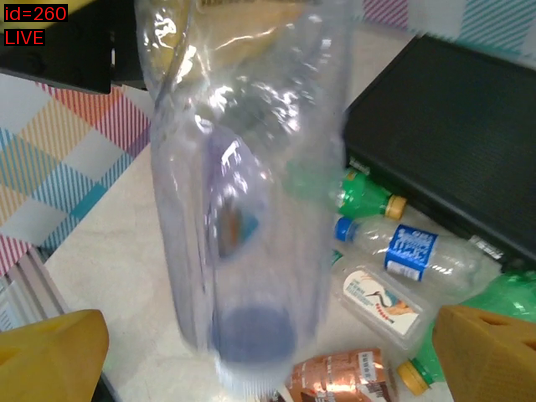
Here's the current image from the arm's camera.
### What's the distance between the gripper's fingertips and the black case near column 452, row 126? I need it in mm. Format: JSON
{"answer_mm": 385}

